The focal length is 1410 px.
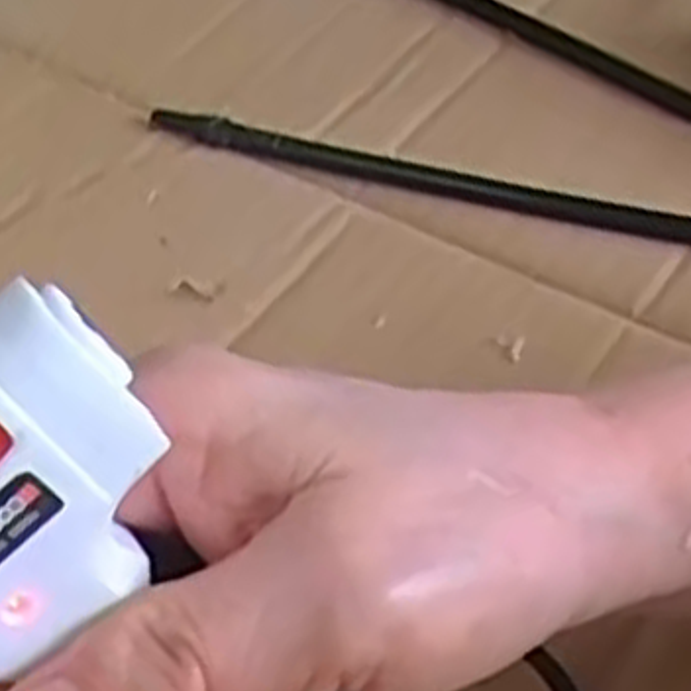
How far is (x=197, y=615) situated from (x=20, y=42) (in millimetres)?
325

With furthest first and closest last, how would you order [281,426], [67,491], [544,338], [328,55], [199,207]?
[328,55], [199,207], [544,338], [281,426], [67,491]

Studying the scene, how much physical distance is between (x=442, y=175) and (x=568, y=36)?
8.0cm

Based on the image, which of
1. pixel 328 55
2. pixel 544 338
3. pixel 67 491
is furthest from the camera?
pixel 328 55

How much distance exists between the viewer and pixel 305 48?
0.458m

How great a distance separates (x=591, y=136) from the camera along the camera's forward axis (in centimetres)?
43.4

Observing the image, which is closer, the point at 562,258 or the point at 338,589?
the point at 338,589

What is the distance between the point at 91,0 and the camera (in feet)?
1.592

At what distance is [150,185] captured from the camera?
1.362 feet

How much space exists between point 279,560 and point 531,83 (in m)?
0.282

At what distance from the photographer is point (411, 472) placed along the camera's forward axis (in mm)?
208

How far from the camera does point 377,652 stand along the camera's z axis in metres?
0.195

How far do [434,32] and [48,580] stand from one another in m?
0.307

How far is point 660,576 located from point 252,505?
7.3 centimetres

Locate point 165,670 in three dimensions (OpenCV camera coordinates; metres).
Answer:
(-0.025, 0.045, 0.191)

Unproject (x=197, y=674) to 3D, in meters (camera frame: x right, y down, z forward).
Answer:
(-0.020, 0.045, 0.191)

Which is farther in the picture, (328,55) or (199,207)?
(328,55)

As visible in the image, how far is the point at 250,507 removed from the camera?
209 millimetres

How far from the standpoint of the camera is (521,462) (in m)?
0.220

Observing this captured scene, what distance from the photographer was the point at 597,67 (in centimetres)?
44.2

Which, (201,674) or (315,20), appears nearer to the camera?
(201,674)

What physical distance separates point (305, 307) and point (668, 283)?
0.096m

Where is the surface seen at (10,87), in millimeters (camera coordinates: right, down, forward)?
(-107, -82, 458)
